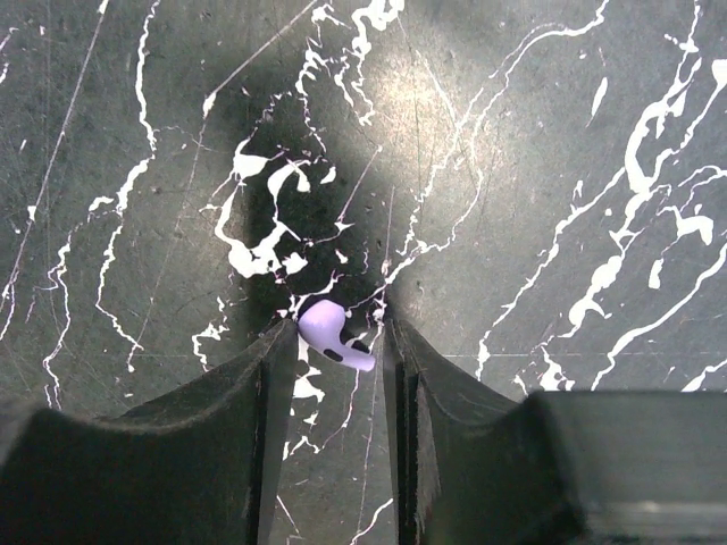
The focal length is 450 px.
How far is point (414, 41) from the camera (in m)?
0.124
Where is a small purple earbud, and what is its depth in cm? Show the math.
Position in the image: (333, 334)
Endpoints: (311, 306), (350, 367)
Size in pixels = √((350 − 311)² + (367 − 306)²) = 72 px
Actual size ≈ 2.7 cm
Distance from the camera = focal length × actual size / size in pixels = 450 × 2.7 / 72 = 16.9 cm
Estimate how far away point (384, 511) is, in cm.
19.4
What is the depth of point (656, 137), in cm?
14.2
